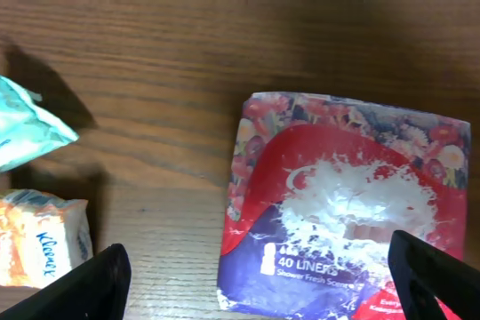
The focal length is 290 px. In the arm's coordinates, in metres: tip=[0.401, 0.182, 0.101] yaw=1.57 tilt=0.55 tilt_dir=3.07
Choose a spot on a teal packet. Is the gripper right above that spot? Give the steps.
Teal packet: at (17, 132)
Where the gripper would land: (246, 238)
Offset right in the image ≈ -0.137 m
Offset up in the image ≈ 0.058 m
Image right, in the arm's axes = (cos(yaw), sin(yaw)) = (cos(1.57), sin(1.57)) = (0.001, 1.000)
Image up, in the arm's axes = (-sin(yaw), cos(yaw)) = (-1.000, 0.001)
Move = offset right · image right + offset up · image up = -0.137 · (0.001, 1.000) + 0.058 · (-1.000, 0.001) = (-0.058, -0.137) m
Goal = tip + move = (0.401, 0.182) + (-0.058, -0.137) = (0.343, 0.045) m
Distance to move = √((-0.058)² + (-0.137)²) = 0.149 m
Lined up (within 0.02 m)? 0.149 ≥ 0.02, so no
